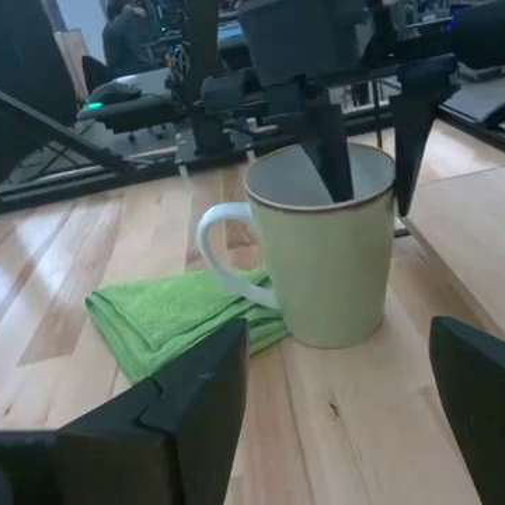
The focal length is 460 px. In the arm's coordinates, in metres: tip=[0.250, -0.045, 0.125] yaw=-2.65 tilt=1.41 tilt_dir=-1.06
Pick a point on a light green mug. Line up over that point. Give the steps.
Light green mug: pixel (324, 239)
Going straight down, the gripper lands: below the image
Error right in the image ≈ -0.001 m
Error up in the image ≈ 0.144 m
Image right, in the arm's axes = (cos(yaw), sin(yaw)) = (cos(-2.65), sin(-2.65)) = (-0.882, -0.472)
Image up, in the arm's axes = (-sin(yaw), cos(yaw)) = (0.472, -0.882)
Move = error right × image right + error up × image up = -0.001 × (-0.882, -0.472) + 0.144 × (0.472, -0.882) = (0.069, -0.127) m
New position = tip + move = (0.250, -0.045) + (0.069, -0.127) = (0.319, -0.172) m
Length of the move = √(0.069² + (-0.127)²) = 0.145 m
Lined up before moving (within 0.02 m)? 0.145 ≥ 0.02, so no
